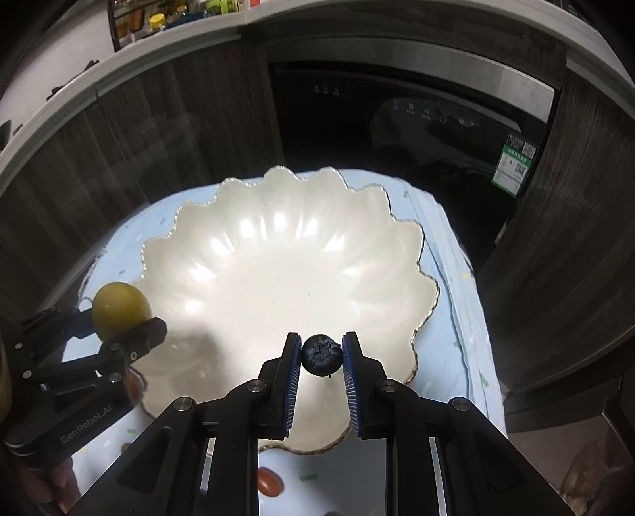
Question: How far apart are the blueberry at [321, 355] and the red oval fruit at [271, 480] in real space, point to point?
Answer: 5.1 in

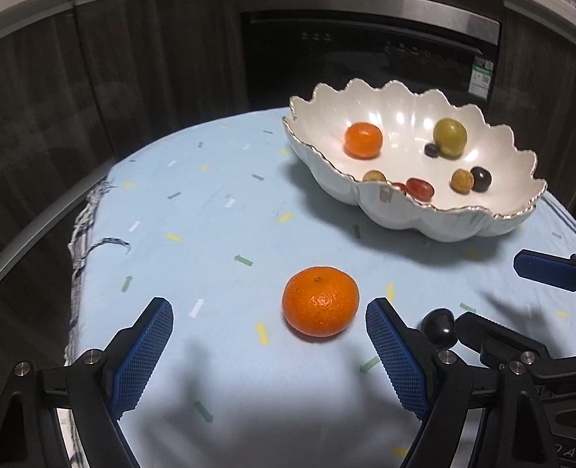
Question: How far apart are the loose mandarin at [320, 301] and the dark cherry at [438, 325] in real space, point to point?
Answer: 3.1 in

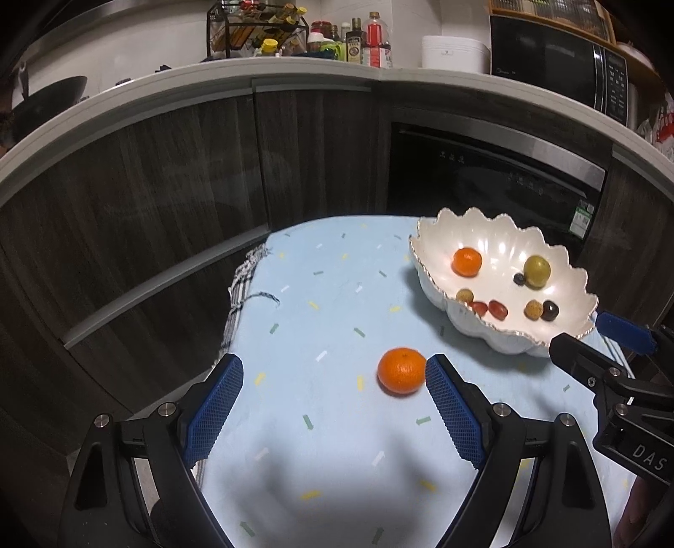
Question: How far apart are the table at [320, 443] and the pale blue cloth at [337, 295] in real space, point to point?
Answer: 7.3 in

